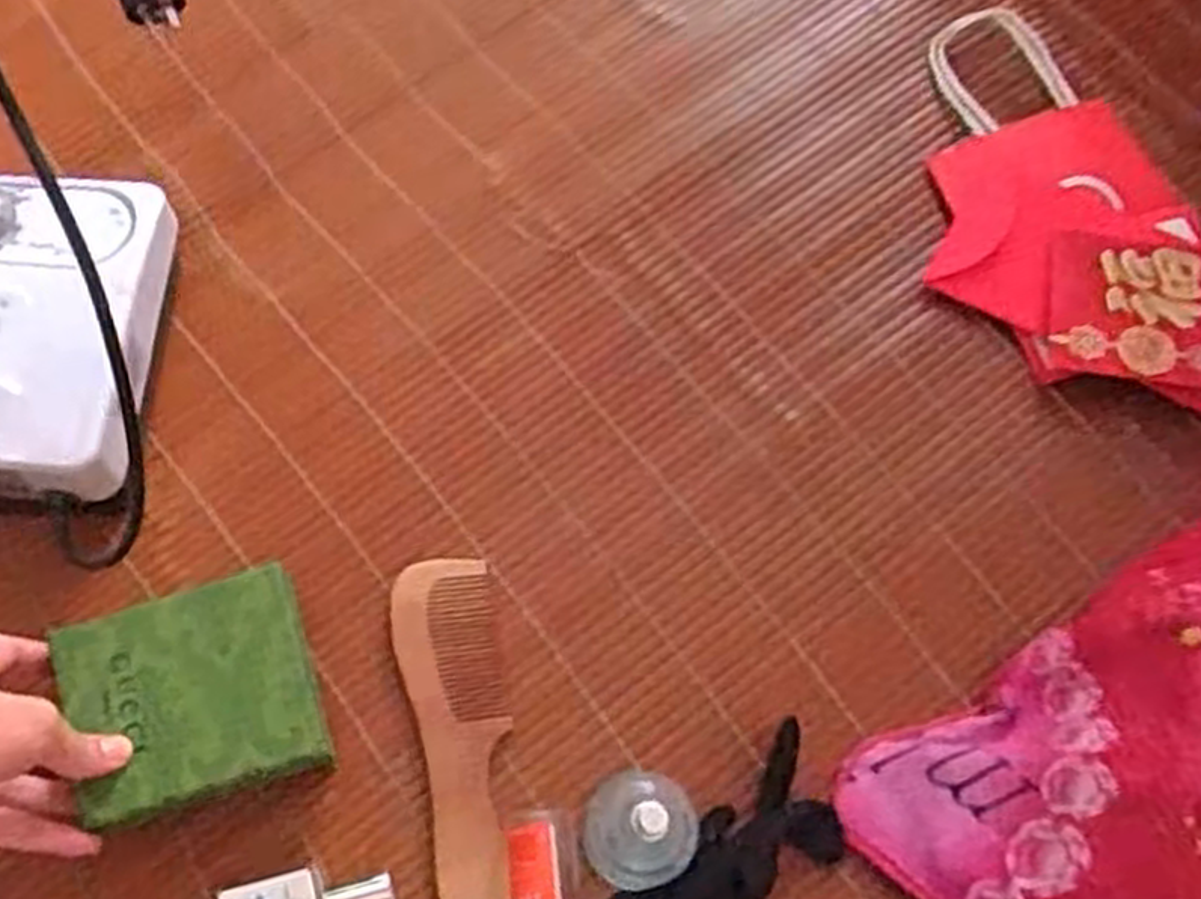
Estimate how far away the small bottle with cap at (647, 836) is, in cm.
52.3
